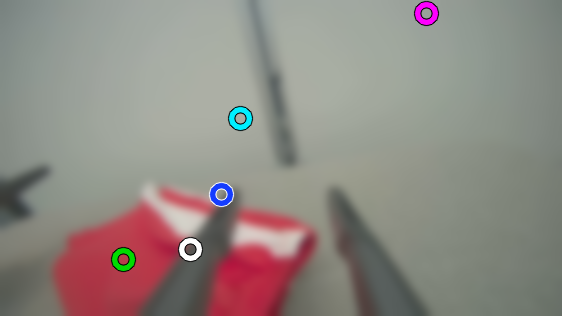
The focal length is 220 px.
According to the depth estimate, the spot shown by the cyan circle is 0.613 meters from the camera.
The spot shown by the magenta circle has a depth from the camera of 0.475 meters.
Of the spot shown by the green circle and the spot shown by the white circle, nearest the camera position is the spot shown by the white circle.
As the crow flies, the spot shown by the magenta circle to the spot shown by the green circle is 0.695 meters.
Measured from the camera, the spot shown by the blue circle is 0.326 meters away.
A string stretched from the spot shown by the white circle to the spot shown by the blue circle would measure 0.263 meters.
